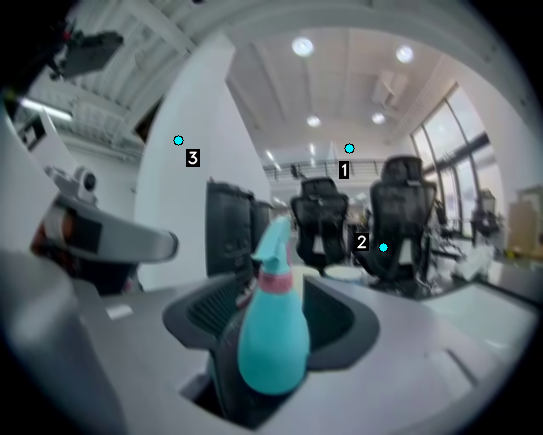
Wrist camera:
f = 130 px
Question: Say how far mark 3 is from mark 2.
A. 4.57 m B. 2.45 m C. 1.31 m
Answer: C. 1.31 m

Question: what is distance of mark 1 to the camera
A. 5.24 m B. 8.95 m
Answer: A. 5.24 m

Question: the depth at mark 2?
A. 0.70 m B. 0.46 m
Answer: A. 0.70 m

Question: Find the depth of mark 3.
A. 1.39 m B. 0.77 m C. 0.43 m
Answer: C. 0.43 m

